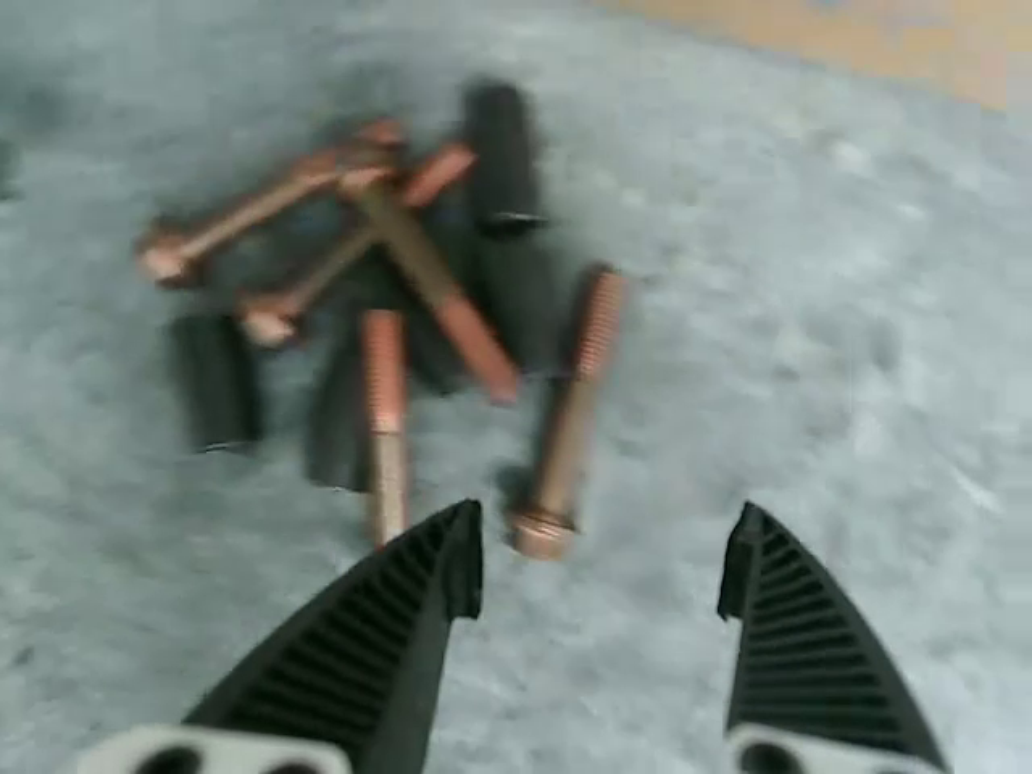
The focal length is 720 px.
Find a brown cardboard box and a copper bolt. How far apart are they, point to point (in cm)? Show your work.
Brown cardboard box: at (965, 49), depth ≈ 18.1 cm
Copper bolt: at (542, 528), depth ≈ 17.7 cm
Offset in the image plane ≈ 15.8 cm
Depth offset = 18.1 - 17.7 = 0.4 cm
Total distance = √(offset in the image plane² + depth offset²) = √(15.8² + 0.4²) = 15.8 cm
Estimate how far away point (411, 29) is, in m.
0.195
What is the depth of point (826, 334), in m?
0.187
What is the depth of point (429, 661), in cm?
10.2
